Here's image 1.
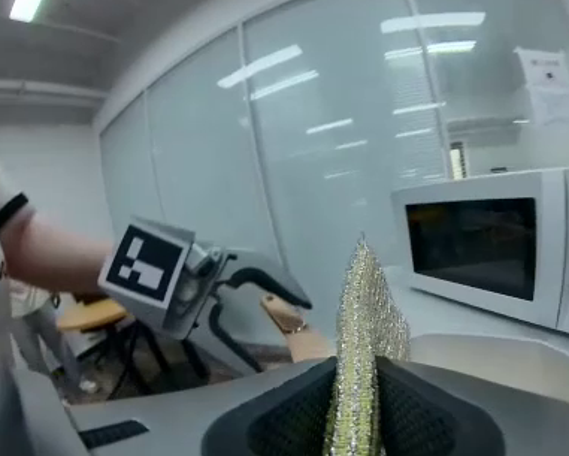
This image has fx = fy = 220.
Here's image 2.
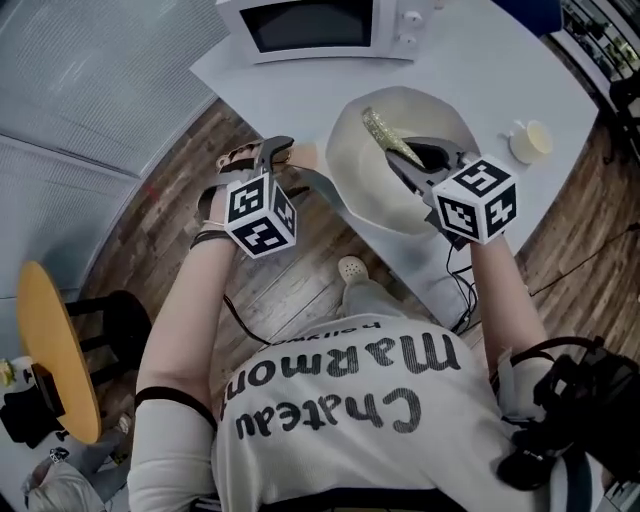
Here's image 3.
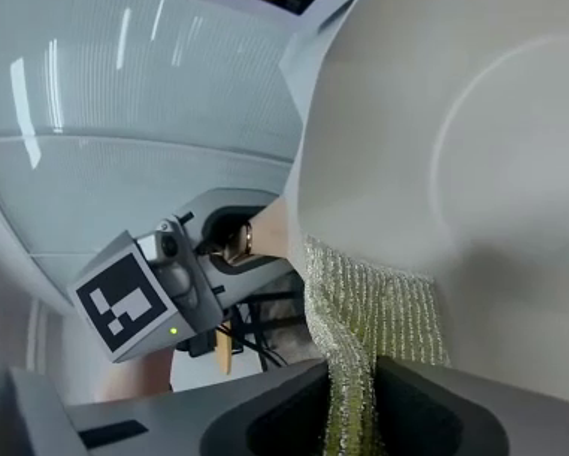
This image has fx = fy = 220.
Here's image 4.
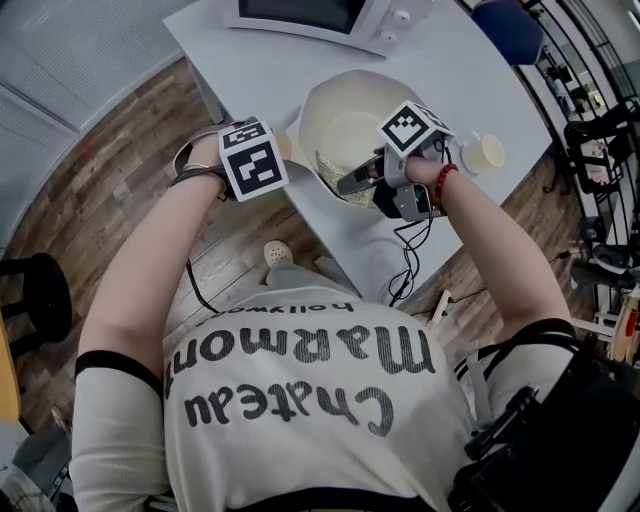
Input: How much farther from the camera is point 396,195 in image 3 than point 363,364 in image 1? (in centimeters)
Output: 7.9 centimeters
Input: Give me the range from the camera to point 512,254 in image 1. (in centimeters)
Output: 22.4 centimeters
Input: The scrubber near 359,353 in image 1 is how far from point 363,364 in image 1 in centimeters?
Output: 0.5 centimeters
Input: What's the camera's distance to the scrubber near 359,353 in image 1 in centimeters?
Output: 8.7 centimeters
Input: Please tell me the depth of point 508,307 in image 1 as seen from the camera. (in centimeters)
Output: 23.5 centimeters
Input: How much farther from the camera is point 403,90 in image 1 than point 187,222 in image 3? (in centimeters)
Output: 81.4 centimeters
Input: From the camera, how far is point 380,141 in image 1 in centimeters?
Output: 112.6 centimeters
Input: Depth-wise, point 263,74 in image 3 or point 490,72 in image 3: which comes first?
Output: point 490,72 in image 3
